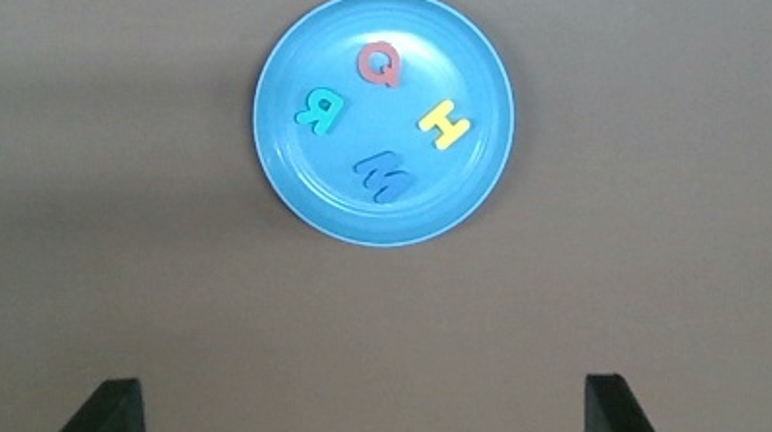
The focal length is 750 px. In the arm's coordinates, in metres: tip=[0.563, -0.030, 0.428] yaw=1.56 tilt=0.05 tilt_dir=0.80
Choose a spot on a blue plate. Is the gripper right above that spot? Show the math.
Blue plate: pixel (383, 119)
Where the gripper would land: (375, 107)
Gap right in the picture ≈ 0.005 m
Gap up in the picture ≈ -0.010 m
Picture right, in the arm's axes = (cos(yaw), sin(yaw)) = (cos(1.56), sin(1.56)) = (0.011, 1.000)
Picture up, in the arm's axes = (-sin(yaw), cos(yaw)) = (-1.000, 0.011)
Move = gap right · picture right + gap up · picture up = 0.005 · (0.011, 1.000) + (-0.010) · (-1.000, 0.011) = (0.010, 0.005) m
New position = tip + move = (0.563, -0.030) + (0.010, 0.005) = (0.573, -0.025) m
Length of the move = √(0.010² + 0.005²) = 0.011 m
Lined up (within 0.02 m)? 0.011 < 0.02, so yes
